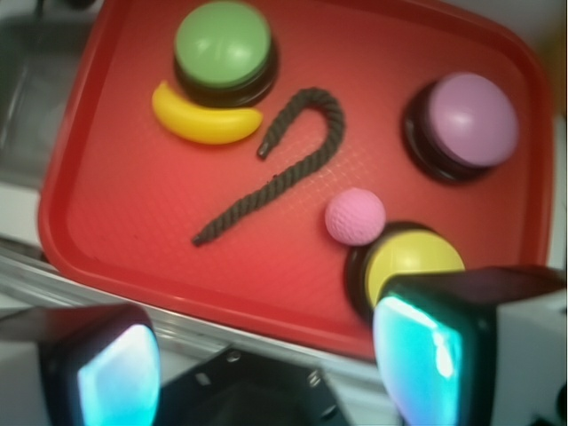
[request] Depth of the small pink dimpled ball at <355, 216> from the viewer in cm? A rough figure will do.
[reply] 20 cm
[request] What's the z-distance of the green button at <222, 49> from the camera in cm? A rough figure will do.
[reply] 20 cm
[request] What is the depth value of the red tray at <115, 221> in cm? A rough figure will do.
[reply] 23 cm
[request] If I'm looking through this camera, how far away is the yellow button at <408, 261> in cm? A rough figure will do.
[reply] 20 cm
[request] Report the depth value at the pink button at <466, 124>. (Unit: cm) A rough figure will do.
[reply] 20 cm
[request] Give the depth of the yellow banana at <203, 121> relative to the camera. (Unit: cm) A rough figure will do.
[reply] 21 cm
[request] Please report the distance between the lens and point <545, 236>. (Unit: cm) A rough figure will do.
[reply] 22 cm
